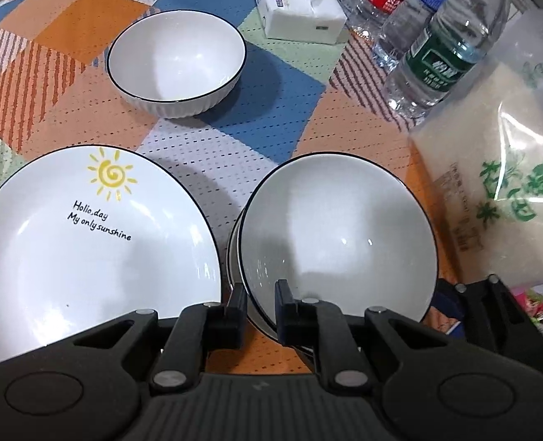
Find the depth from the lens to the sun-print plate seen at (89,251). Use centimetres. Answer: 19.9
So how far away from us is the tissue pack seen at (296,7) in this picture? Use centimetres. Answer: 28.4
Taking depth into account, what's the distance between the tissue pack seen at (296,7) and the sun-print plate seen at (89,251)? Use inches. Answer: 12.5
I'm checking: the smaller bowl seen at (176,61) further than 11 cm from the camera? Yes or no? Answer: Yes
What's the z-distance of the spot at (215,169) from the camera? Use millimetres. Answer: 264
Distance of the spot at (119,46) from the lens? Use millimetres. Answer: 216
